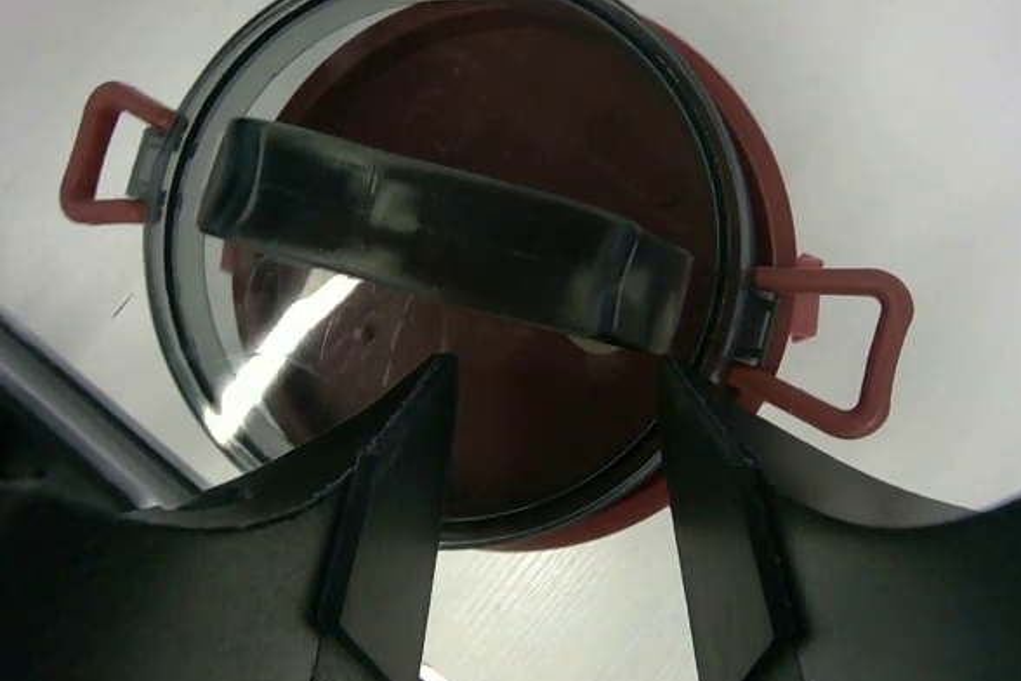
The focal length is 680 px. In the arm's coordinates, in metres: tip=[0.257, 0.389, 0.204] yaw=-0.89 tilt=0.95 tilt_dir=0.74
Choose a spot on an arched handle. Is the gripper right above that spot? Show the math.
Arched handle: pixel (858, 423)
Going straight down, the gripper lands at: (561, 368)
Gap right in the image ~ 0.066 m
Gap up in the image ~ -0.012 m
Image right, in the arm's axes = (cos(yaw), sin(yaw)) = (cos(-0.89), sin(-0.89)) = (0.629, -0.777)
Image up, in the arm's axes = (-sin(yaw), cos(yaw)) = (0.777, 0.629)
Move = gap right * image right + gap up * image up = 0.066 * (0.629, -0.777) + (-0.012) * (0.777, 0.629) = (0.032, -0.059) m
Target = tip + move = (0.257, 0.389) + (0.032, -0.059) = (0.289, 0.330) m
Distance to move = sqrt(0.032**2 + (-0.059)**2) = 0.067 m
Lined up (within 0.02 m)? 0.067 >= 0.02, so no
